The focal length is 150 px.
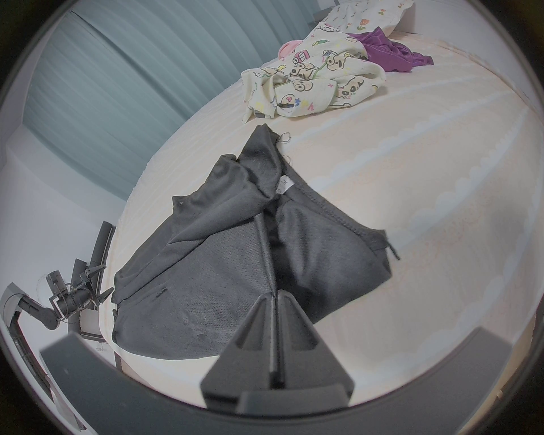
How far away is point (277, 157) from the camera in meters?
0.150

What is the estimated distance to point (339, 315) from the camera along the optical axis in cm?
8.0

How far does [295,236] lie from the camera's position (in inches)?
4.31

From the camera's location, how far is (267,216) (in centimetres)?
12.8

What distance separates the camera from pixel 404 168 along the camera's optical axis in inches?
3.80

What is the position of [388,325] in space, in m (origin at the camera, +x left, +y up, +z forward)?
(-0.072, -0.066, 0.063)

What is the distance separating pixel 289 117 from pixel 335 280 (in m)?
0.213

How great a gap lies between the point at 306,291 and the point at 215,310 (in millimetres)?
80

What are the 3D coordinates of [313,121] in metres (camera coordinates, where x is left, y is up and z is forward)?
(-0.057, 0.132, 0.176)

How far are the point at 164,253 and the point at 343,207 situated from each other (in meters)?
0.241

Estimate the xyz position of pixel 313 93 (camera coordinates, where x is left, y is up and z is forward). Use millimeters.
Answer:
(-55, 163, 154)

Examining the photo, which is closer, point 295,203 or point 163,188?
point 295,203

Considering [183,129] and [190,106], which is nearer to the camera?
[183,129]

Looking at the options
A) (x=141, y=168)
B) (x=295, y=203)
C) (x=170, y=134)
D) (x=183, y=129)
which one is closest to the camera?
(x=295, y=203)

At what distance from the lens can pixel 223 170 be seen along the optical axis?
178 millimetres

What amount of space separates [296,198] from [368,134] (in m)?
0.109

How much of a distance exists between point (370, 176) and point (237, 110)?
0.406m

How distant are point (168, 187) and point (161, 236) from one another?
0.194m

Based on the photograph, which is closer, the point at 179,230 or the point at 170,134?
the point at 179,230

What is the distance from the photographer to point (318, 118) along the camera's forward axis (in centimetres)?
17.4

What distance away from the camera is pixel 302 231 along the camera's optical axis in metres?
0.108

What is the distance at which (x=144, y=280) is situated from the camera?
0.197 metres

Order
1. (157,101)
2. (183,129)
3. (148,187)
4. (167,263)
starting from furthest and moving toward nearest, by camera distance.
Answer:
(157,101) > (183,129) > (148,187) > (167,263)
